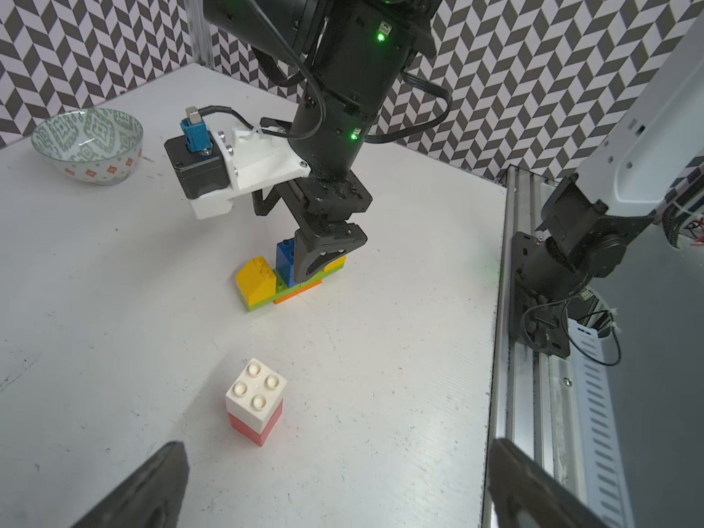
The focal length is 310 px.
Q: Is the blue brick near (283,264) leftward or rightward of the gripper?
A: Left, I think.
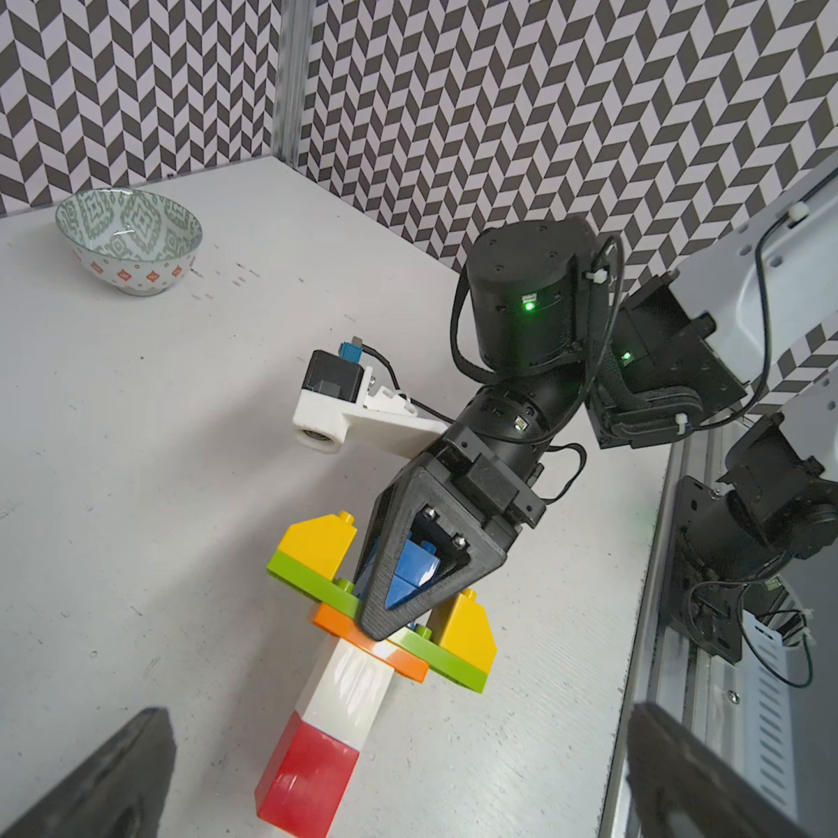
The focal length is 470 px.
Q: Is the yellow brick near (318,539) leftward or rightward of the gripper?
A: Left, I think.
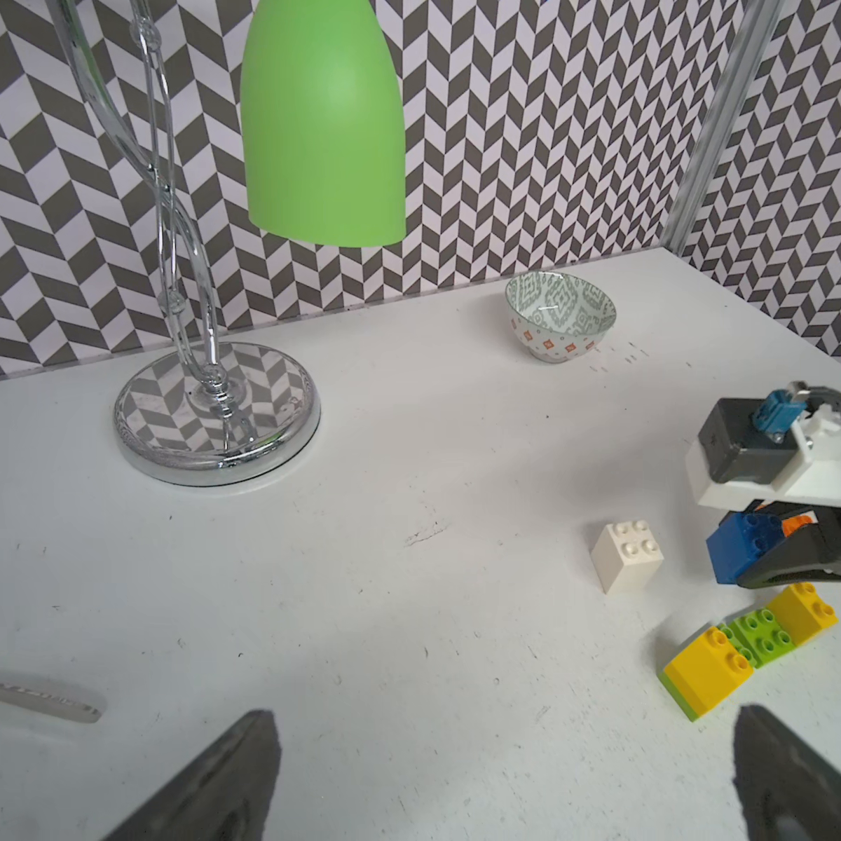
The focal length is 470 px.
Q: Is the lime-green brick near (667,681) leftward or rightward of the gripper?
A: Right, I think.
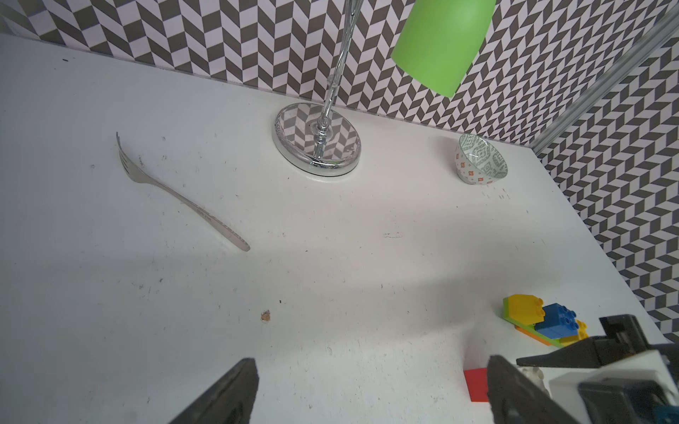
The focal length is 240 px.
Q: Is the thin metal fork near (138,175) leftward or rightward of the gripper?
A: Left, I think.
